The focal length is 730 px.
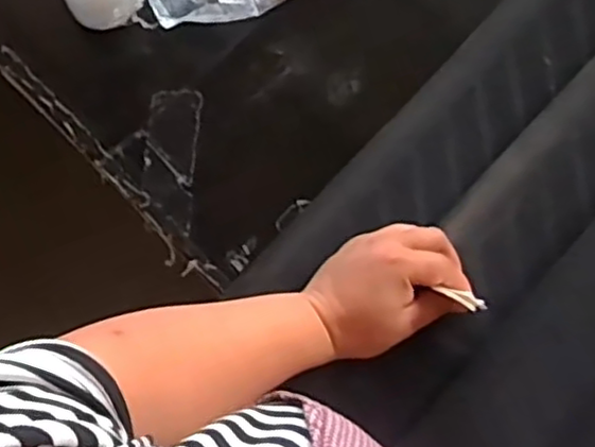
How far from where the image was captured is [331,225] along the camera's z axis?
2.004ft

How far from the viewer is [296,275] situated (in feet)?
1.95

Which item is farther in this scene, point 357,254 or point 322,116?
point 322,116

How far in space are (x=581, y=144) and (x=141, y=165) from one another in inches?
14.62

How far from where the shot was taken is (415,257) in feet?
1.74

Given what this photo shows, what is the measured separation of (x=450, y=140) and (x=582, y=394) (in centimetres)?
22.9

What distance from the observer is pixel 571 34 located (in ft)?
2.18

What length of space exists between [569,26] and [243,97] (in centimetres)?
29.3

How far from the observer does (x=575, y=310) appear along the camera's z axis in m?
0.58

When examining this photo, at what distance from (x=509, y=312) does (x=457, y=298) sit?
0.08 metres

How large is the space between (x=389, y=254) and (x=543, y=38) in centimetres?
27.3

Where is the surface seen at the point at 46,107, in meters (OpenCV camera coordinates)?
(-0.223, -0.102, 0.643)

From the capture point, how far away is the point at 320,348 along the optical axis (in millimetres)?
523

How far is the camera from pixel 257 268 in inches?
23.74

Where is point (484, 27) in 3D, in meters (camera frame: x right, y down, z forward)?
(0.167, -0.175, 0.678)

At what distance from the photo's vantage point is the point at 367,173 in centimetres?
62.5

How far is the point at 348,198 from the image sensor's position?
0.62m

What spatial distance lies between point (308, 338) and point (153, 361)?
13.4 centimetres

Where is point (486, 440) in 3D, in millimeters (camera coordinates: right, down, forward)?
(140, 162, 542)

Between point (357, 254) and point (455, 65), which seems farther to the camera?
point (455, 65)
